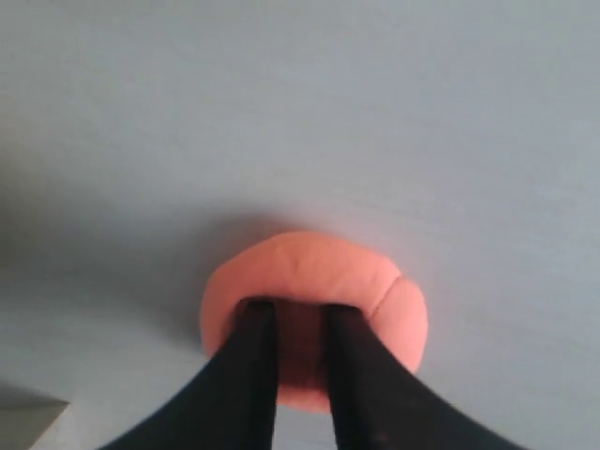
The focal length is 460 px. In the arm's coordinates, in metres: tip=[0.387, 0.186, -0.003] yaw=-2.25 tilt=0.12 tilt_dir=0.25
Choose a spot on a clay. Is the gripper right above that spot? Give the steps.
Clay: pixel (309, 263)
Going straight down, the gripper lands at: (304, 336)
Error right in the image: about 0.001 m
Error up in the image: about 0.021 m
Image right, in the arm's axes = (cos(yaw), sin(yaw)) = (cos(-2.25), sin(-2.25)) = (-0.628, -0.778)
Image up, in the arm's axes = (-sin(yaw), cos(yaw)) = (0.778, -0.628)
Move = error right * image right + error up * image up = 0.001 * (-0.628, -0.778) + 0.021 * (0.778, -0.628) = (0.016, -0.014) m
New position = tip + move = (0.387, 0.186) + (0.016, -0.014) = (0.403, 0.172) m
Distance to move = sqrt(0.016^2 + (-0.014)^2) = 0.021 m
Lined up (within 0.02 m)? 0.021 >= 0.02, so no
